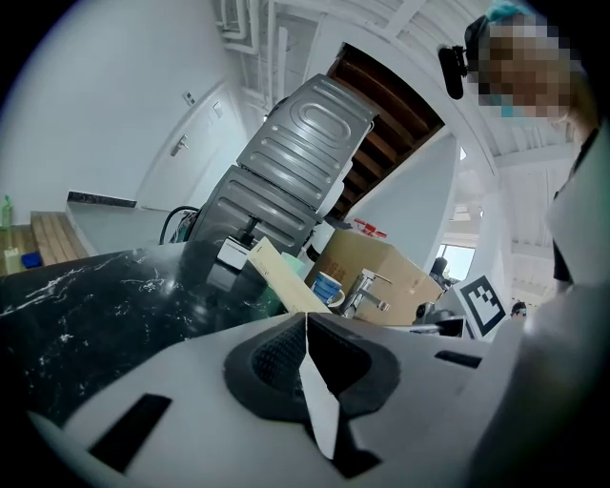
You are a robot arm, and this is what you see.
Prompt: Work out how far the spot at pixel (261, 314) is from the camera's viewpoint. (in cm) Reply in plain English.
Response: Roughly 22.2 centimeters.

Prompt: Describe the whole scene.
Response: A wide fisheye view looks over a gripper toward a glossy black surface with white marbling, with a cardboard box, a metal faucet and other items beyond it. Behind them are ribbed grey panels, a wooden staircase and white walls with a door. A person with a blurred face stands at the upper right.

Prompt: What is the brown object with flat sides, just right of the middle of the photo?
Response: It is a cardboard box.

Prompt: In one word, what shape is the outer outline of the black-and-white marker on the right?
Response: Square

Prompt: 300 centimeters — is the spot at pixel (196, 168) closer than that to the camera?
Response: Yes

